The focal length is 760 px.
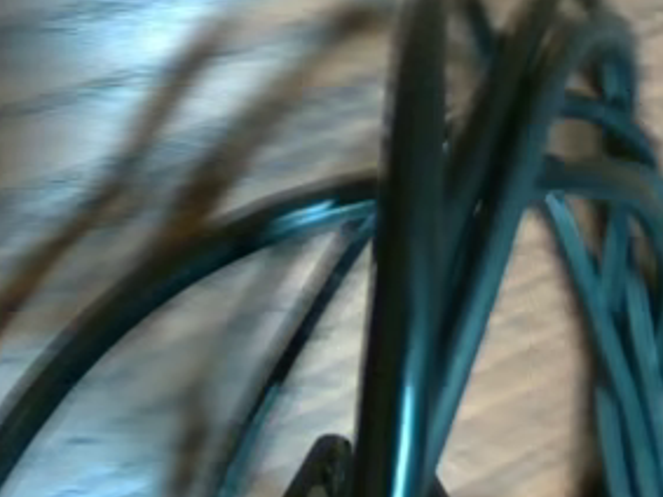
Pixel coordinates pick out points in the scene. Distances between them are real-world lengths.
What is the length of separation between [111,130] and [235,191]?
2.0 centimetres

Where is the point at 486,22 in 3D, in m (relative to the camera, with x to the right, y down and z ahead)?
(0.026, -0.038, 0.125)

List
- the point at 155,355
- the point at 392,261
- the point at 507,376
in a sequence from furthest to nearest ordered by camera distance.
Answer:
the point at 507,376
the point at 155,355
the point at 392,261

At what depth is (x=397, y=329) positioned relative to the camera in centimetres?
6.5

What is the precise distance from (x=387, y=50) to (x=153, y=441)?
0.071 meters

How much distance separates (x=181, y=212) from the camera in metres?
0.113

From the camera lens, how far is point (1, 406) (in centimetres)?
10.9

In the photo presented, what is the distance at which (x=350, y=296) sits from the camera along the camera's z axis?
0.129m

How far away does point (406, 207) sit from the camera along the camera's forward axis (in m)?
0.068

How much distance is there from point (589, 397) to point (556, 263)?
0.108 feet

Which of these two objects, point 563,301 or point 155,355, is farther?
point 563,301

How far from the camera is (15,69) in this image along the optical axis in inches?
3.92

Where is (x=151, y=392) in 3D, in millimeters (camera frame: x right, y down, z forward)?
(-27, 22, 118)

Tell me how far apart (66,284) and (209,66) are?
0.037 m

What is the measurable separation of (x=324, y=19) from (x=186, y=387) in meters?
0.060

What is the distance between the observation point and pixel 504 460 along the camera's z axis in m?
0.153

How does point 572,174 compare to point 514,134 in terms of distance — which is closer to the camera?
point 514,134

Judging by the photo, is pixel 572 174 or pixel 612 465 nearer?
pixel 572 174

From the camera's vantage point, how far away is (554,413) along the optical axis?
156mm

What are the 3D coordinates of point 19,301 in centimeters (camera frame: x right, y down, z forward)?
(-4.2, 0.7, 10.7)

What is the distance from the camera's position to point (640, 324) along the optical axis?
14.9 cm

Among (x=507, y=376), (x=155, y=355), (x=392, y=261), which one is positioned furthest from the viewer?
(x=507, y=376)
